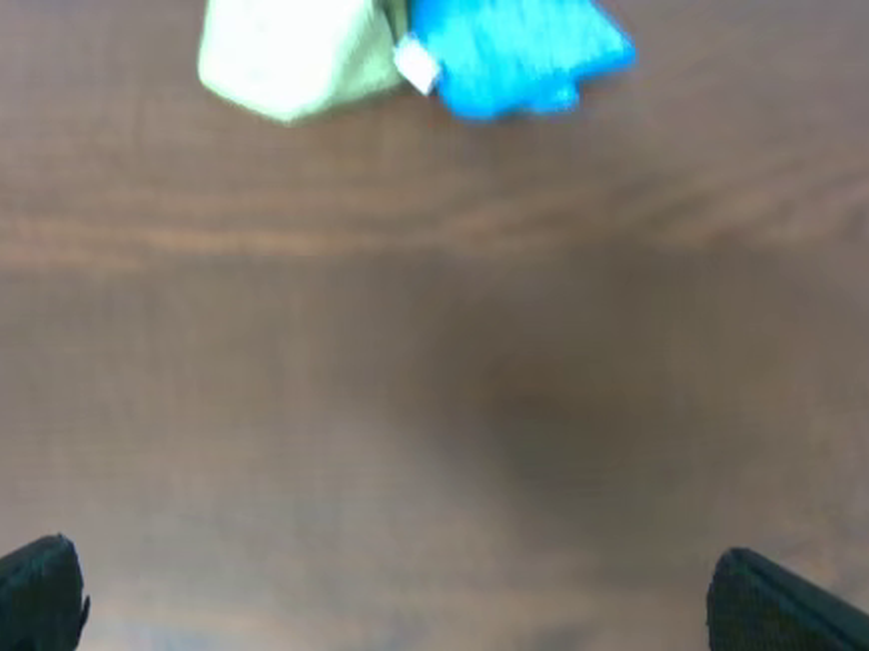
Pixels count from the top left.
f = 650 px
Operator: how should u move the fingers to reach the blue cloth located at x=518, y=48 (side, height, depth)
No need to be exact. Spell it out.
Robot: Three inches to the right; three inches up; twelve inches forward
